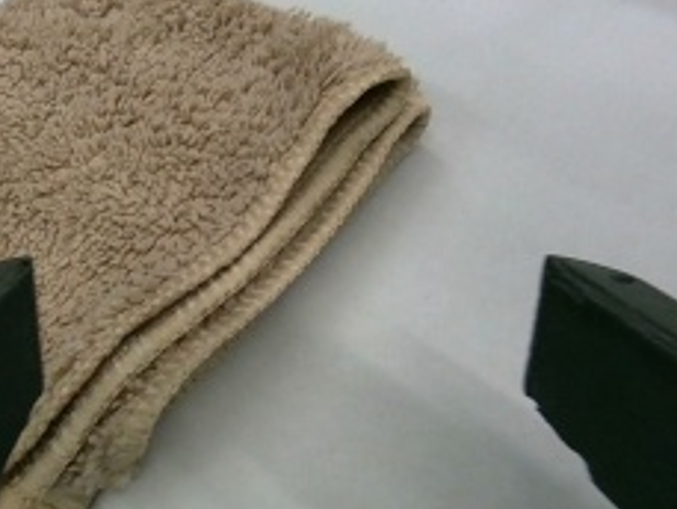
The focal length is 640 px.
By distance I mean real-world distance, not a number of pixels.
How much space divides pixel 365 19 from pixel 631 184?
84 millimetres

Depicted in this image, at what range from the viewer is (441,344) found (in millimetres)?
137

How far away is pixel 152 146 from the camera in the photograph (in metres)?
0.147

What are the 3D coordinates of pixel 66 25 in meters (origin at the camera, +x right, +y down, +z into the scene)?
(-0.076, -0.065, 0.170)

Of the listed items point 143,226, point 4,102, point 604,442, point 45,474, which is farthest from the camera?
point 4,102

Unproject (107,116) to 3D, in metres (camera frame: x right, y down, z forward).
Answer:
(-0.057, -0.034, 0.153)

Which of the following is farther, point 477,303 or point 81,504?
point 477,303

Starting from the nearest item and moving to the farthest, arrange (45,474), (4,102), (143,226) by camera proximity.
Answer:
(45,474) → (143,226) → (4,102)

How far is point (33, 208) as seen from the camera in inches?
5.44

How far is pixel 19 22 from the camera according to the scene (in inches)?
6.74

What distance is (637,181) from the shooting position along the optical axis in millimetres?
156

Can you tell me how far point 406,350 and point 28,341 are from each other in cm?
7.7

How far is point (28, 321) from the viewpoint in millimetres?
84

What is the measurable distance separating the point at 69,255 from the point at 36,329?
0.162 ft

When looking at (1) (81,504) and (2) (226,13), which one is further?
(2) (226,13)

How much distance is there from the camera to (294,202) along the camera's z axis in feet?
0.444

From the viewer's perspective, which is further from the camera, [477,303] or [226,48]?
[226,48]

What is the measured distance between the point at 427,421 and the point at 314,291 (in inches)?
1.42

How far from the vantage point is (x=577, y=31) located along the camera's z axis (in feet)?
0.594

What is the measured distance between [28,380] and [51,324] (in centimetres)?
4.4

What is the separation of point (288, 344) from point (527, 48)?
0.103m

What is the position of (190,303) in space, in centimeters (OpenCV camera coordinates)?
(-2.9, 1.0, 12.3)

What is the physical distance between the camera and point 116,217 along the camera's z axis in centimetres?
13.7
